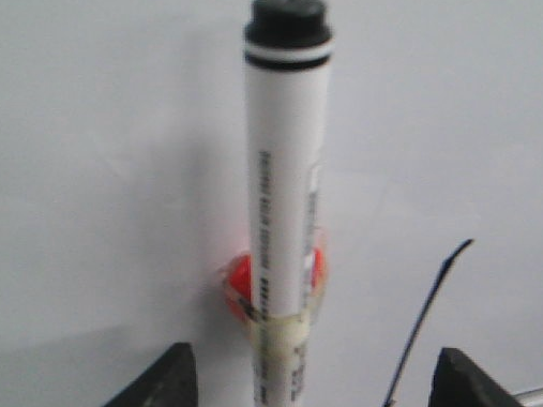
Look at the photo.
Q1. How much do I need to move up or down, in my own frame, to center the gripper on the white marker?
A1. up by 0.069 m

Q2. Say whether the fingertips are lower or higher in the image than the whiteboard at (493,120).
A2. lower

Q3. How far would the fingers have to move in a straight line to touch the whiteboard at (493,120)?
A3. approx. 0.089 m

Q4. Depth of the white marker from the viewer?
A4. approx. 0.096 m

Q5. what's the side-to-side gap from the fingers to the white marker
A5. left by 0.005 m

